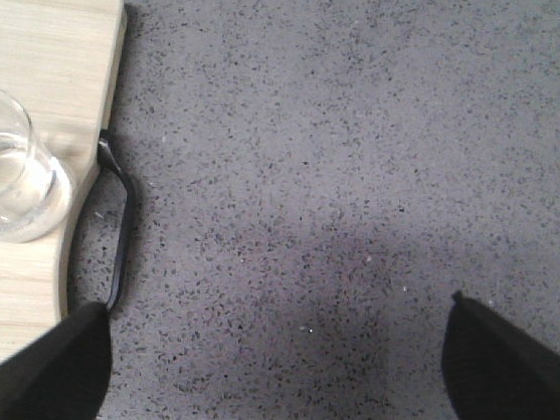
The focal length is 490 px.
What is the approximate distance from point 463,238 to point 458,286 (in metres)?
0.028

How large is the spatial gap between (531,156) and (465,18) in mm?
101

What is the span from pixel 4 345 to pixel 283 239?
5.28 inches

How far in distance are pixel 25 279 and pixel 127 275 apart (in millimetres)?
44

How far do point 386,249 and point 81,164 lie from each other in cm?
16.2

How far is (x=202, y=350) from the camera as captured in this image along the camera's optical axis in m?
0.239

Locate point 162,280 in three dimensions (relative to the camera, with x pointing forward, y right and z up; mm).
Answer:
(246, -58, -35)

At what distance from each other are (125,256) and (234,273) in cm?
5.4

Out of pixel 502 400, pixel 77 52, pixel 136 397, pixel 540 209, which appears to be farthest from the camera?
pixel 540 209

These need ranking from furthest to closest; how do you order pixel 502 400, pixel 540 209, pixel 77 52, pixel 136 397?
pixel 540 209, pixel 77 52, pixel 136 397, pixel 502 400

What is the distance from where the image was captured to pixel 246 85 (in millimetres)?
286

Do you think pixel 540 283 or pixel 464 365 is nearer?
pixel 464 365

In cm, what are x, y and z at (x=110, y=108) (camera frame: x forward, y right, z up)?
(26.1, -9.0, 5.4)

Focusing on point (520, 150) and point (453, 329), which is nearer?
point (453, 329)

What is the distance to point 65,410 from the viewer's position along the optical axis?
9.3cm

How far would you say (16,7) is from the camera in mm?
260

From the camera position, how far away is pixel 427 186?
11.12 inches

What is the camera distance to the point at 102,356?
0.108 m

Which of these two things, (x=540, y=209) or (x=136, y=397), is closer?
(x=136, y=397)

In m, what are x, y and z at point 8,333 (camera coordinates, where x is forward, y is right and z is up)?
(0.214, -0.115, -0.052)

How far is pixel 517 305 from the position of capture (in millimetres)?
268

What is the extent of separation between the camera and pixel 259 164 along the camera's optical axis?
272 mm

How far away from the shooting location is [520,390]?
0.284ft
